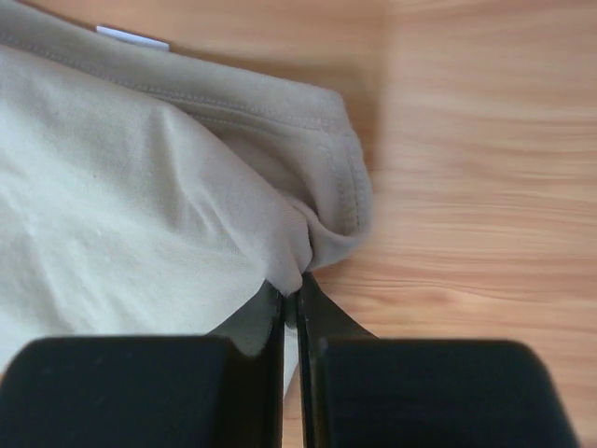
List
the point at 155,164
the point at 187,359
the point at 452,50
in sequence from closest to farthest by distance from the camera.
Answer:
1. the point at 187,359
2. the point at 452,50
3. the point at 155,164

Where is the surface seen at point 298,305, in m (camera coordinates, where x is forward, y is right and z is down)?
(0.100, 0.001, 0.023)

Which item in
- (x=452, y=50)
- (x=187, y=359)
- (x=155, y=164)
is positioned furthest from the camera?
(x=155, y=164)

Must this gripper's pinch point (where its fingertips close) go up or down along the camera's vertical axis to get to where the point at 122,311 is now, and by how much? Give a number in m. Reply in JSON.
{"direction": "down", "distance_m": 0.032}

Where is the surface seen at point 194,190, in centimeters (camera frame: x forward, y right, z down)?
(15.2, -4.2, -1.3)

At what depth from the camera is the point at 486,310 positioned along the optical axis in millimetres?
190

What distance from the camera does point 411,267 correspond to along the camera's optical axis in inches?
7.20

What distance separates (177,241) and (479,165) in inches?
5.63

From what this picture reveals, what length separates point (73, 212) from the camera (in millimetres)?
185

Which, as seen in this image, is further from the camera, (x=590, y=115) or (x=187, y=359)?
(x=590, y=115)

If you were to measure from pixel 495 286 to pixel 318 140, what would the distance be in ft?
0.385

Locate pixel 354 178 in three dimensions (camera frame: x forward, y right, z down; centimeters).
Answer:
(15.8, 2.6, -1.9)

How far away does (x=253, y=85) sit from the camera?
0.485 feet

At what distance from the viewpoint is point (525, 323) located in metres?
0.191

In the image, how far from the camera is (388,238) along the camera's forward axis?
6.95 inches

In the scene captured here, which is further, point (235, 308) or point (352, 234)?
point (235, 308)

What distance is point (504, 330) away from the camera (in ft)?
0.639

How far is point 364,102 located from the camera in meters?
0.148

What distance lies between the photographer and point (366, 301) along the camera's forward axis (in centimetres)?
19.7

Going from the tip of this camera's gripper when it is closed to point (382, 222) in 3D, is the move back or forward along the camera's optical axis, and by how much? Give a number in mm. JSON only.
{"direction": "forward", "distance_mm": 24}

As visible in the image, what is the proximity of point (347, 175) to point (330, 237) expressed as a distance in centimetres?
2.8

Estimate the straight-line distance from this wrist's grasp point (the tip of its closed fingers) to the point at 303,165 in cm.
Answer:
4.6

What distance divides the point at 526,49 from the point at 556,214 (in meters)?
0.074

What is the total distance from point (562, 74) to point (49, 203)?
9.37 inches

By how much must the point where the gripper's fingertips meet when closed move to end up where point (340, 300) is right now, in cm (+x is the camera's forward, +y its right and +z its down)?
(5.0, 2.6, 2.2)

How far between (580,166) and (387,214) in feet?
0.266
